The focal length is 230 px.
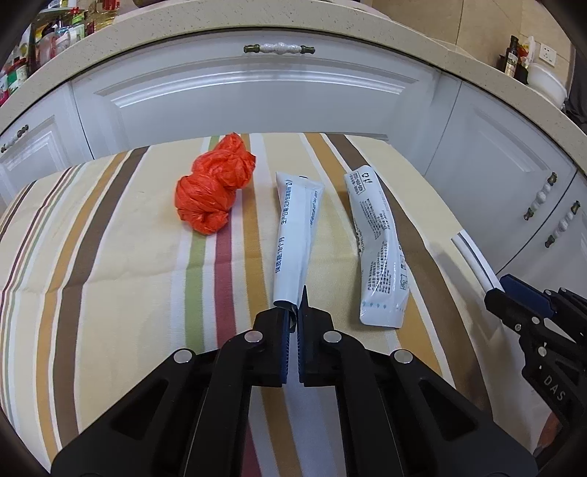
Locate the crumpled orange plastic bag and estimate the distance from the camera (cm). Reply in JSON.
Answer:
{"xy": [212, 183], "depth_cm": 15.2}

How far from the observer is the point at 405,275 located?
13.5cm

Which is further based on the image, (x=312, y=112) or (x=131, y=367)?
(x=312, y=112)

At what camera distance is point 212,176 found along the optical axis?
154mm

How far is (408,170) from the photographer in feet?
0.858

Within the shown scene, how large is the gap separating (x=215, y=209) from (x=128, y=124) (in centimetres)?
34.3

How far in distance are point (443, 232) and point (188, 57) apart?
1.420 ft

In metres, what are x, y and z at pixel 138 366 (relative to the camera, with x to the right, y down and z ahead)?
(-0.094, 0.078, 0.095)

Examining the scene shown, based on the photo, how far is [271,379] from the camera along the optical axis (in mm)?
62

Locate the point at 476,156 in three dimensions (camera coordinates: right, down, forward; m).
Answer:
(0.421, -0.186, 0.375)

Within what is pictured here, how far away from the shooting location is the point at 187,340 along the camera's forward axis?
0.113 metres

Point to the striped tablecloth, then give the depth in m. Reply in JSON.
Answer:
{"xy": [109, 257], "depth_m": 0.140}

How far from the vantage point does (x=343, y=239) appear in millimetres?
173

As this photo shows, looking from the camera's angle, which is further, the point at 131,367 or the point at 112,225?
the point at 112,225

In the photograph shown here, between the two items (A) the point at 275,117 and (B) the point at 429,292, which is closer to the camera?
(B) the point at 429,292

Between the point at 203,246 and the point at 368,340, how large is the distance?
13.0 centimetres

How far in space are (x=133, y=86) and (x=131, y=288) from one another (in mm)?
356

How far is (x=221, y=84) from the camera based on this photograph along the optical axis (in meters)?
0.311

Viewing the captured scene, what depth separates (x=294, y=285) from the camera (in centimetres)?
11.9
